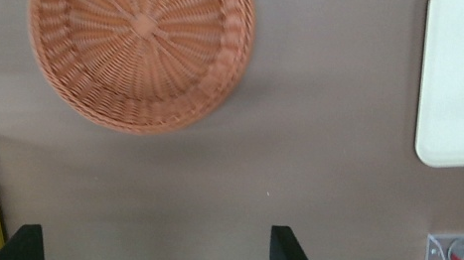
In this wrist-cam shot, is the empty basket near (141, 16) on the left or the right side of the fingers? Tell me briefly.

Left, as far as I can tell.

In the direction the gripper is pointing, how far off is the empty basket? Answer in a sentence.

It's 39.8 cm.

